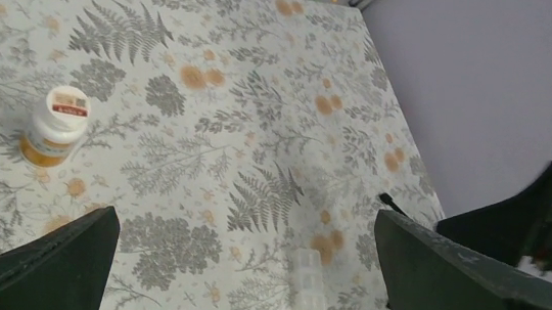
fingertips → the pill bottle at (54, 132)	0.31 m
